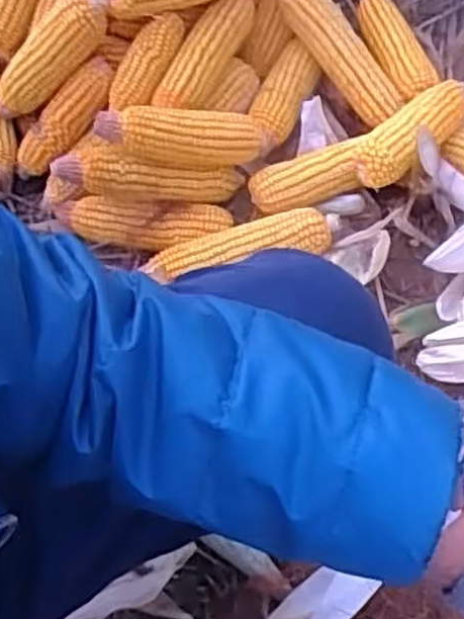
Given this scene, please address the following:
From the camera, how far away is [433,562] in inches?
11.99

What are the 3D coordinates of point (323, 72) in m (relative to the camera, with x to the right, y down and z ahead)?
(0.114, -0.289, 0.914)

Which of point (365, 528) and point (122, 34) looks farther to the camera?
point (122, 34)

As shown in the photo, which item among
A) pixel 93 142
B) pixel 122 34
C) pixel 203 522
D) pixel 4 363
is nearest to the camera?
pixel 4 363

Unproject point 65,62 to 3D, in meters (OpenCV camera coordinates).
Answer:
(-0.185, -0.277, 0.869)

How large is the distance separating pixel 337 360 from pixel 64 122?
26.16 inches

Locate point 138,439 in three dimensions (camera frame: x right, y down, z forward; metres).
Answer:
(-0.036, 0.052, 0.305)

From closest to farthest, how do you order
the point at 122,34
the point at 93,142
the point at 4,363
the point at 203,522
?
the point at 4,363 → the point at 203,522 → the point at 93,142 → the point at 122,34

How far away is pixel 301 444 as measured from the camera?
0.984ft

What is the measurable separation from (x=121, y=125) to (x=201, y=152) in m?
0.090

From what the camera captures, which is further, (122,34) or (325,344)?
(122,34)

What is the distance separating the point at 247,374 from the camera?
12.36 inches

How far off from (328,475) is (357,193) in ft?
1.962

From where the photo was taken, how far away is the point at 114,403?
0.304 metres

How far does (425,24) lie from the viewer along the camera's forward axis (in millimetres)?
958

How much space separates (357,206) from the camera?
85.8 centimetres

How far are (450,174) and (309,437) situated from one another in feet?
1.964

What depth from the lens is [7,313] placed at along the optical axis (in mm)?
286

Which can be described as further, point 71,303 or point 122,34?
point 122,34

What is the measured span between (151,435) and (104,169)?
571 millimetres

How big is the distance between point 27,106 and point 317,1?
36.8 centimetres

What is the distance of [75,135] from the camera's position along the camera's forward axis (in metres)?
0.908

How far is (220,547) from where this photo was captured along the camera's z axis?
2.332ft
